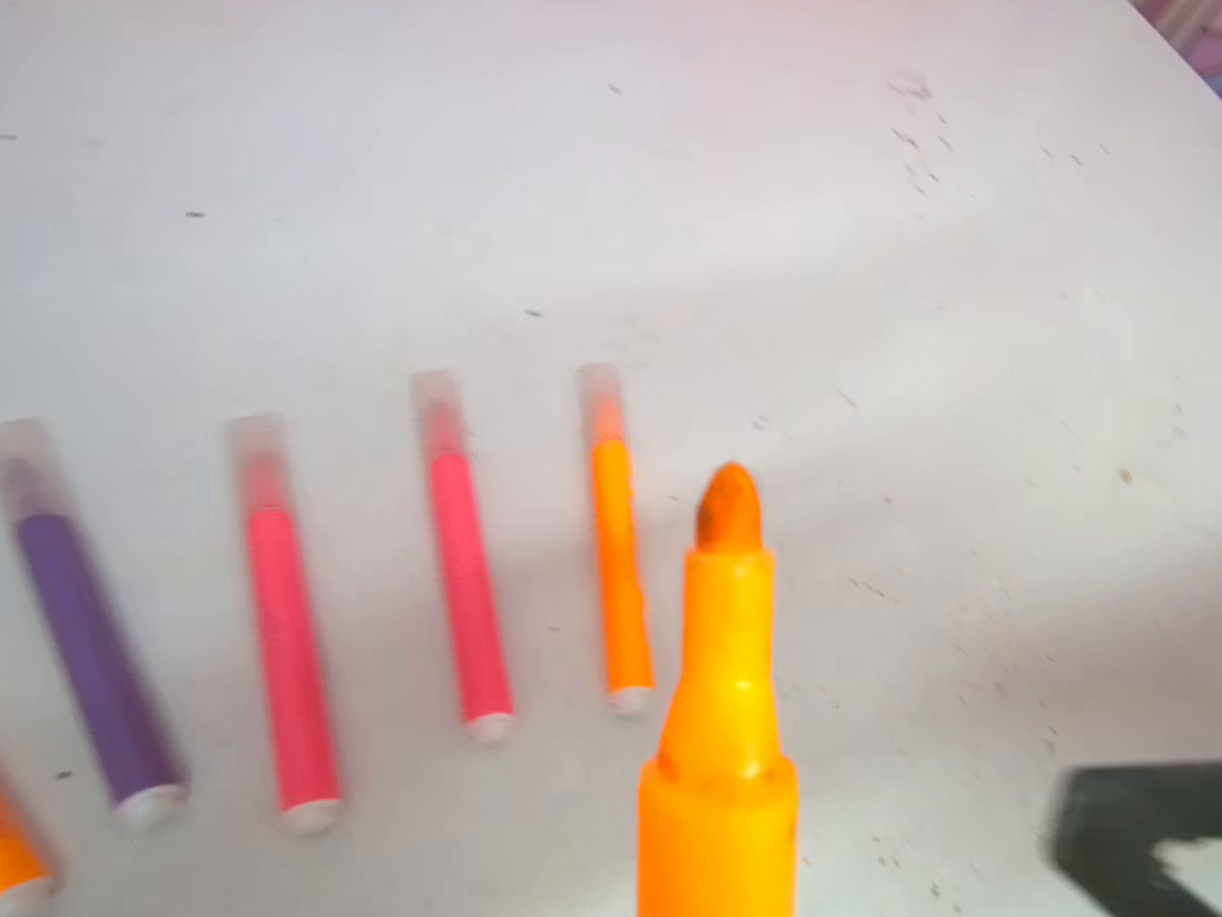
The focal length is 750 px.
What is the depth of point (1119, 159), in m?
0.48
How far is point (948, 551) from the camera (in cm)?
31.9
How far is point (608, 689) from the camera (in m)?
0.26
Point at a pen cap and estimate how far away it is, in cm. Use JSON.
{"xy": [21, 462], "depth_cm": 24.7}
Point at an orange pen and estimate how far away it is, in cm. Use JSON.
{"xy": [719, 781], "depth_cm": 6.4}
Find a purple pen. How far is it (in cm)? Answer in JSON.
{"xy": [140, 768], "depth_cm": 20.9}
